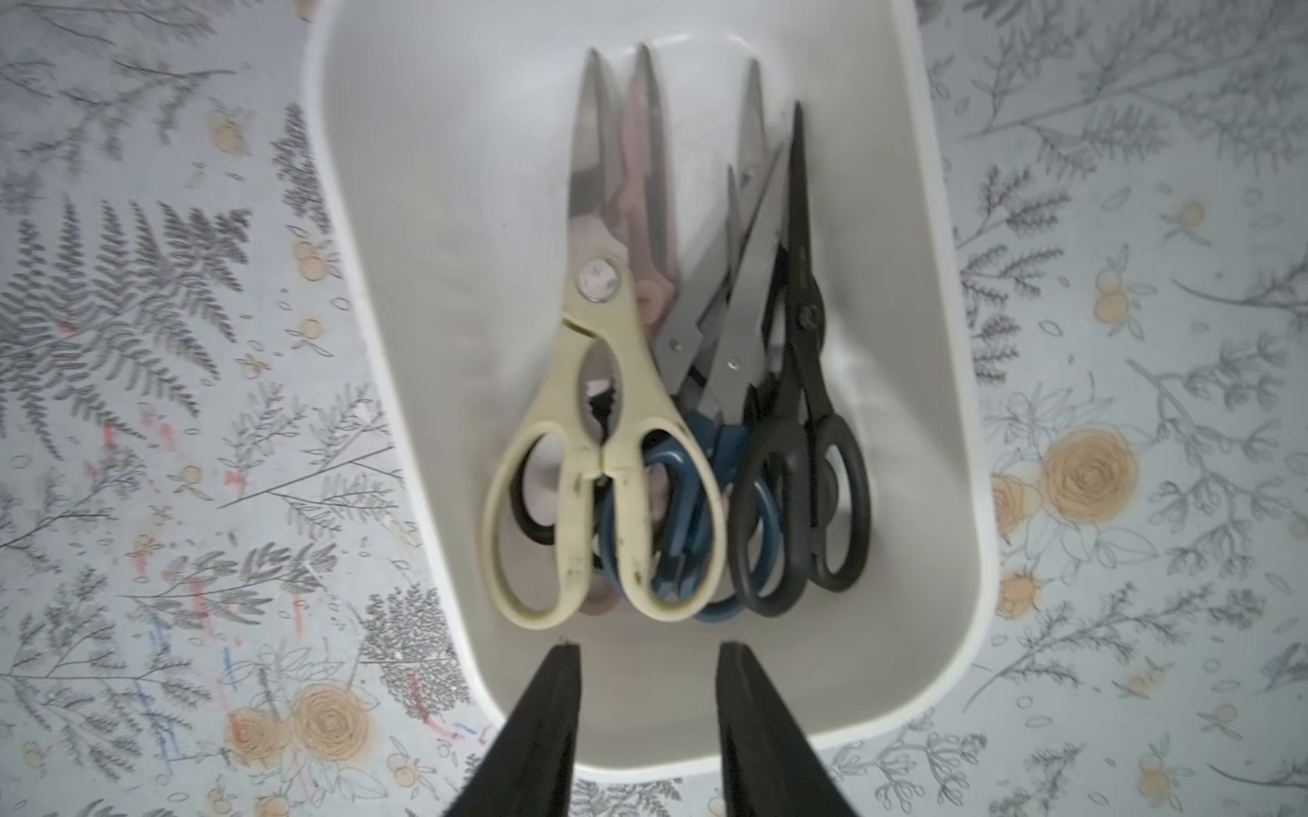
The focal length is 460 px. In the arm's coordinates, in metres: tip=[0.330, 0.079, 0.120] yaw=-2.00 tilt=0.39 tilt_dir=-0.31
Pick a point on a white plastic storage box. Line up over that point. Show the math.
White plastic storage box: pixel (454, 212)
Spot straight below the gripper: (660, 541)
Offset right in the image ≈ -0.086 m
Offset up in the image ≈ 0.119 m
Image right, in the arm's axes = (cos(yaw), sin(yaw)) = (cos(-2.00), sin(-2.00)) = (-0.416, -0.909)
Image up, in the arm's axes = (-sin(yaw), cos(yaw)) = (0.909, -0.416)
Move = offset right * image right + offset up * image up = -0.086 * (-0.416, -0.909) + 0.119 * (0.909, -0.416) = (0.144, 0.029) m
Target = tip + move = (0.330, 0.079) + (0.144, 0.029) = (0.474, 0.108) m
Length of the move = sqrt(0.144^2 + 0.029^2) = 0.147 m
Lined up already (within 0.02 m)? 0.147 >= 0.02, so no
